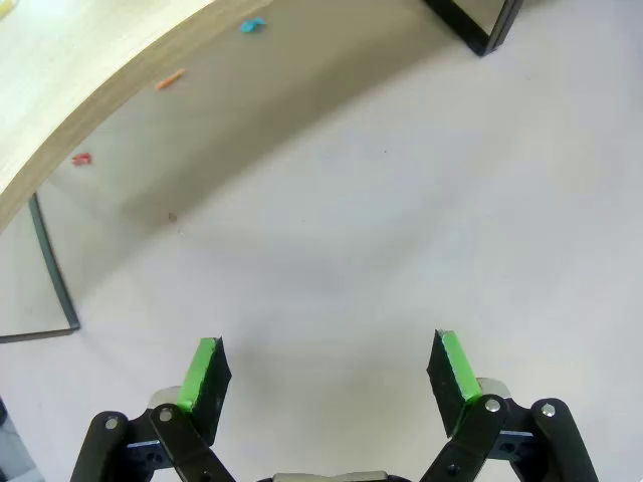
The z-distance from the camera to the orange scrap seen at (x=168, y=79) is 24.4 cm.
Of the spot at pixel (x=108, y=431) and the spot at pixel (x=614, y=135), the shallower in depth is the spot at pixel (x=108, y=431).
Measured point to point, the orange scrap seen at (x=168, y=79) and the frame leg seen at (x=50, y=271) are 17.5 cm apart.
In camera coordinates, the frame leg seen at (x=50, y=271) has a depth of 23.2 cm.
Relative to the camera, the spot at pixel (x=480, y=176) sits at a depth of 22.8 cm.
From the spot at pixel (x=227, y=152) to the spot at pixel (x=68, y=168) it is 13.7 cm.
